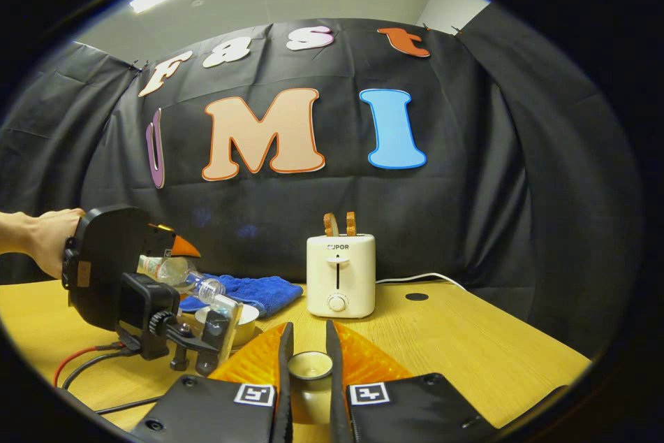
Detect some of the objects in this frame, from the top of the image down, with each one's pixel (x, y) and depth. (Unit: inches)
1. orange letter M: [288, 119]; 22.4 in
2. blue letter I: [396, 148]; 21.4 in
3. purple letter U: [156, 157]; 24.8 in
4. white toaster: [341, 270]; 14.6 in
5. blue towel: [269, 295]; 16.4 in
6. white bowl: [244, 332]; 9.9 in

